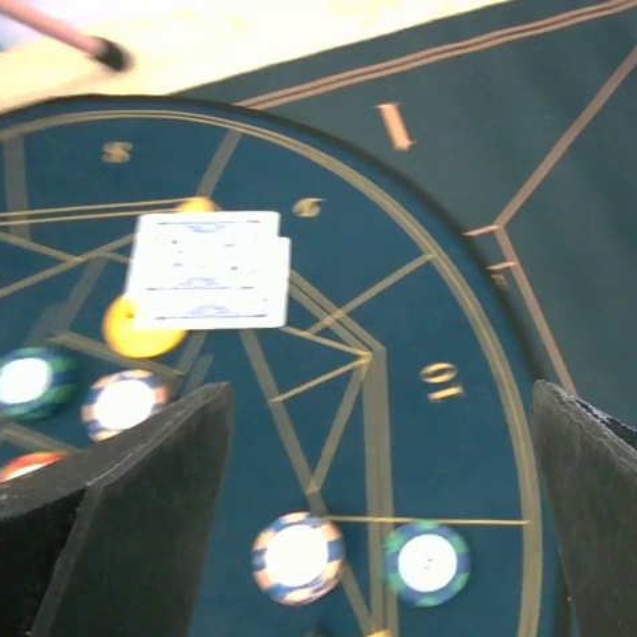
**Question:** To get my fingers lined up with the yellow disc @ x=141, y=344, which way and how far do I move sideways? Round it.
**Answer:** left 6in

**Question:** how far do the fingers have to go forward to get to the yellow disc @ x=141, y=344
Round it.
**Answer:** 6in

